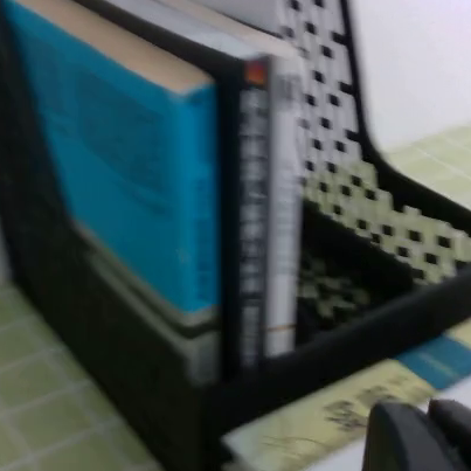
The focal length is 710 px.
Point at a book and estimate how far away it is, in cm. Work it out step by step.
Pixel: (126, 111)
Opposite edges: (98, 15), (198, 324)
Apparent size = √((198 - 98)² + (324 - 15)²) = 325 px
Actual size ≈ 17.0 cm
Distance = focal length × actual size / apparent size = 710 × 17.0 / 325 = 37.1 cm
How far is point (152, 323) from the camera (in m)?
0.402
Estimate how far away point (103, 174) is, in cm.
39.1
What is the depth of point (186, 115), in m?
0.309
